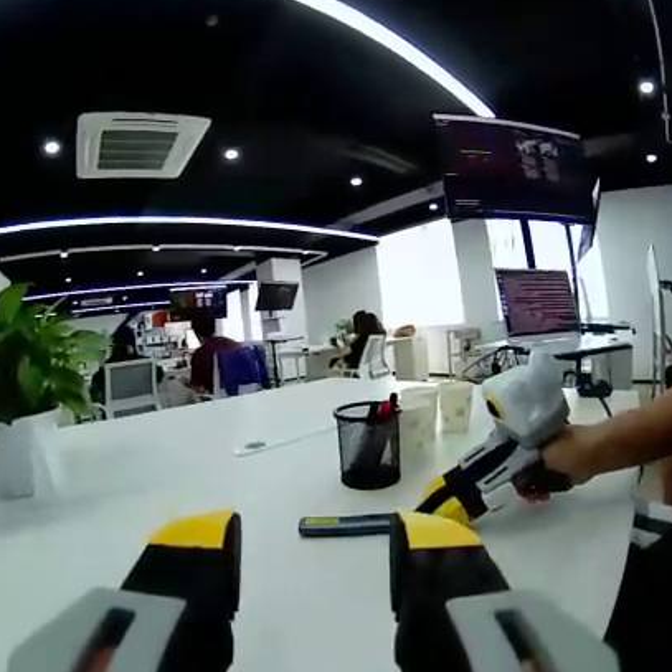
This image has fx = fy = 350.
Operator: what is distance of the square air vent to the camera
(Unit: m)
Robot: 1.89 m.
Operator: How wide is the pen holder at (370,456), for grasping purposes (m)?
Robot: 0.07 m.
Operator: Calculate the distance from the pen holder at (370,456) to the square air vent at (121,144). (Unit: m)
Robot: 2.68 m.
